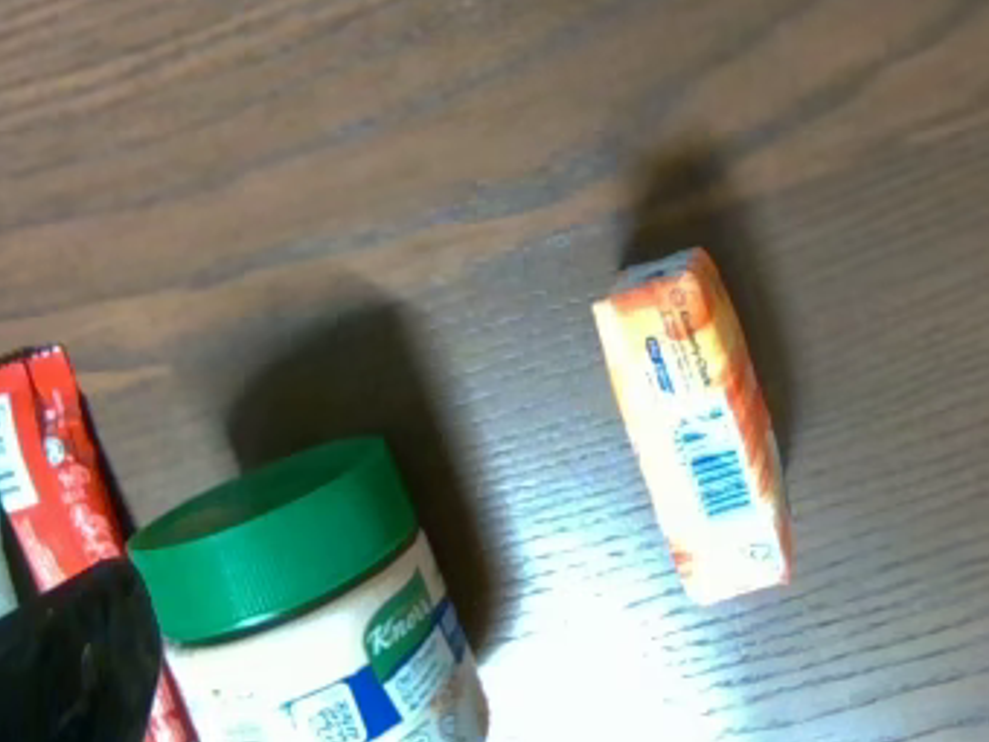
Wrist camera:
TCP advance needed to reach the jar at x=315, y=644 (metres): 0.084
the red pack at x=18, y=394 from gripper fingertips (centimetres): 24.2
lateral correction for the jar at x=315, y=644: left
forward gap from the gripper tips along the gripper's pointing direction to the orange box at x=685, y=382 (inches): 4.2
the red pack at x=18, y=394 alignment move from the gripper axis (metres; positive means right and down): -0.170, 0.071
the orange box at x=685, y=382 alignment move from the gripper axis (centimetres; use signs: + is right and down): 1.6, 3.5
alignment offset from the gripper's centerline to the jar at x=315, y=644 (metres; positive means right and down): -0.065, 0.090
